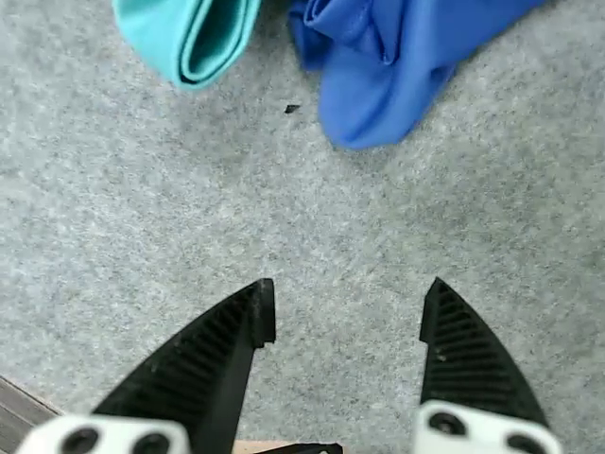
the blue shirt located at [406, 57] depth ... 5.5 in
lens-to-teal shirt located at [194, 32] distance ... 4.3 in
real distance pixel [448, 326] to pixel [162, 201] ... 5.5 in
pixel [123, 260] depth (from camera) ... 8.2 in
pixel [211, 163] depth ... 7.6 in
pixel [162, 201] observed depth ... 7.9 in
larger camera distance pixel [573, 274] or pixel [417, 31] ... Pixel [573, 274]
